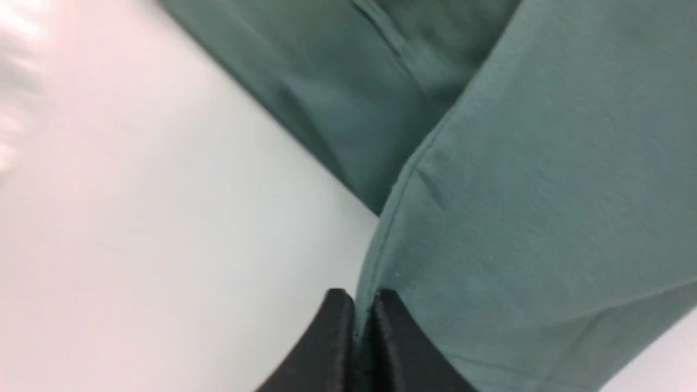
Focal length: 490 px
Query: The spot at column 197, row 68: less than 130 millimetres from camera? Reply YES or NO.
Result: NO.
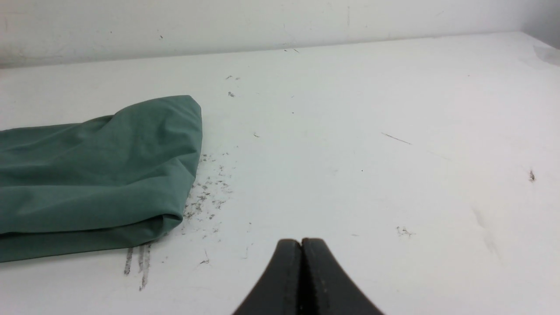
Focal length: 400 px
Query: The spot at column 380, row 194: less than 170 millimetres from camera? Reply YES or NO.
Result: NO.
